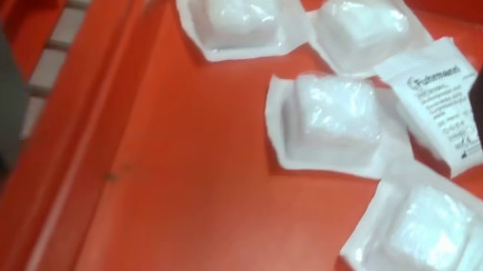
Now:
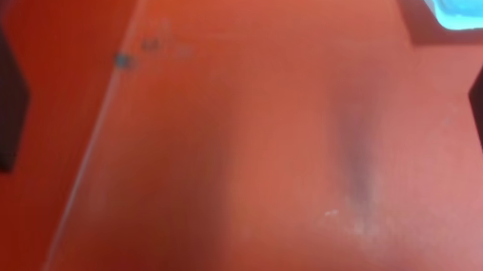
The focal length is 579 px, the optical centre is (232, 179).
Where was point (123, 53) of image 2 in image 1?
[112, 171]
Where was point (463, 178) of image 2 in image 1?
[283, 250]
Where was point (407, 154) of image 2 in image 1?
[257, 236]
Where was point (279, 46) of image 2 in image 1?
[197, 171]
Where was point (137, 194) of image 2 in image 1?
[117, 253]
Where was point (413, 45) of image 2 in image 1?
[269, 174]
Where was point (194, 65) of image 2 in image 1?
[150, 180]
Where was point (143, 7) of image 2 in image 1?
[123, 143]
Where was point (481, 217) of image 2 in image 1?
[288, 270]
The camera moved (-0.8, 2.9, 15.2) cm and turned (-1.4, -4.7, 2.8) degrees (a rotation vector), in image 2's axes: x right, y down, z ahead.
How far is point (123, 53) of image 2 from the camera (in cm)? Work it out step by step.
In image 1: (112, 171)
Lens distortion: small
With the camera's turn undone = (112, 171) rotated by (1.4, 4.7, -2.8) degrees = (160, 162)
Disparity in y = 162 - 53 = 109 px
Pixels from centre = 162 - 179 = -17 px
Depth = (focal length * move down - pixels from centre * move ahead) / disparity = (579 * 2.9 - (-17) * 15.2) / 109 = (1679.1 - (-258.4)) / 109 = 1937.5 / 109 = 17.8 cm
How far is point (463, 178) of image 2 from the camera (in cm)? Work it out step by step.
In image 1: (283, 250)
Lens distortion: small
With the camera's turn undone = (283, 250) rotated by (1.4, 4.7, -2.8) degrees = (334, 233)
Disparity in x = 334 - 463 = -129 px
Pixels from centre = 334 - 232 = 102 px
Depth = (focal length * move right - pixels from centre * move ahead) / disparity = (579 * (-0.8) - 102 * 15.2) / (-129) = (-463.2 - 1550.4) / (-129) = -2013.6 / (-129) = 15.6 cm
